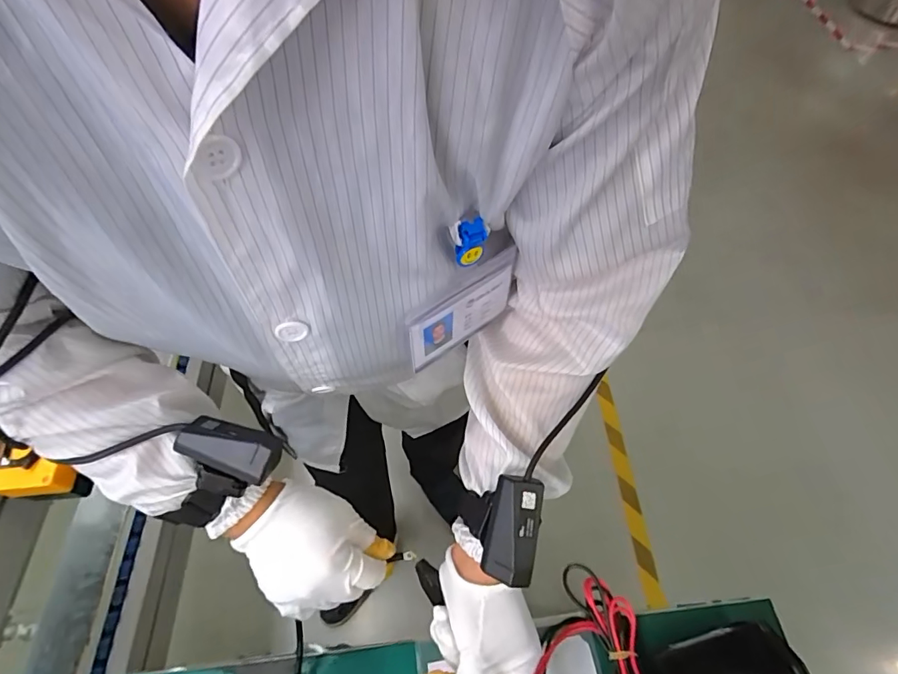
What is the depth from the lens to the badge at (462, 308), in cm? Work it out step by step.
Edge pixels: (409, 348), (515, 264)
Actual size parallel to the image plane ≈ 9.8 cm
Apparent size = √((515 - 409)² + (348 - 264)²) = 135 px
Focal length ≈ 470 px
Distance = focal length × actual size / apparent size = 470 × 9.8 / 135 = 34.1 cm
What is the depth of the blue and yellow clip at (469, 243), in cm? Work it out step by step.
Edge pixels: (469, 215), (469, 266)
Actual size parallel to the image plane ≈ 3.0 cm
Apparent size = 266 - 215 = 51 px
Distance = focal length × actual size / apparent size = 470 × 3.0 / 51 = 27.6 cm
